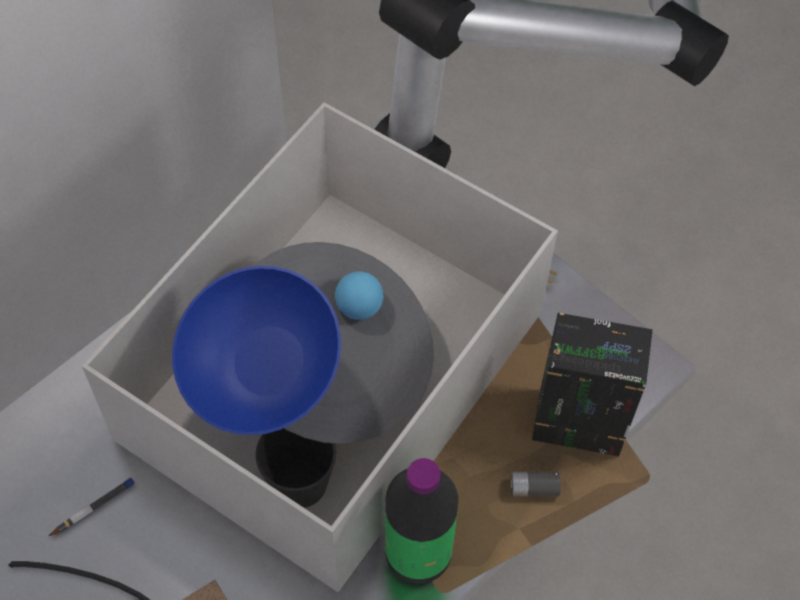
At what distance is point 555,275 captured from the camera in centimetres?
151.5

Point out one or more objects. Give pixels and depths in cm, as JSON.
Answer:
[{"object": "box", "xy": [592, 383], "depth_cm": 127.7}, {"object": "bowl", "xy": [256, 350], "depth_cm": 131.5}]

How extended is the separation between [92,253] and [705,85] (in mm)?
1440

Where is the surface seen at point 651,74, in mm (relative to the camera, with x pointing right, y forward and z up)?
(521, 2691, 467)

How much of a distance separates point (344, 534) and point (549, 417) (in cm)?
26.8

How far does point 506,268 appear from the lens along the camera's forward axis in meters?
1.46

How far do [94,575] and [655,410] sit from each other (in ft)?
2.06

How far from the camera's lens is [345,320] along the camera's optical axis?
1394 mm

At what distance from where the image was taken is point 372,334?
139.7cm

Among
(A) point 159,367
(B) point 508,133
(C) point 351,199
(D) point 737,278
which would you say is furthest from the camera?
(B) point 508,133

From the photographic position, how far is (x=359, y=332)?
139.3 centimetres

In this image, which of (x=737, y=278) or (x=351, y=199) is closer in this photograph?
(x=351, y=199)

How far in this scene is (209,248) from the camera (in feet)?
4.47

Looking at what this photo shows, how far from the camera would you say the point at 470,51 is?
2.72 m

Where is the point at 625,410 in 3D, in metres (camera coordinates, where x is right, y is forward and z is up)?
(0.227, 1.311, -0.111)

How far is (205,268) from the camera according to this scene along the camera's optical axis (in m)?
1.38

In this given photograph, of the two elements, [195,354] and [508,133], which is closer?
[195,354]

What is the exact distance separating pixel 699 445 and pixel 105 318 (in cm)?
104.3
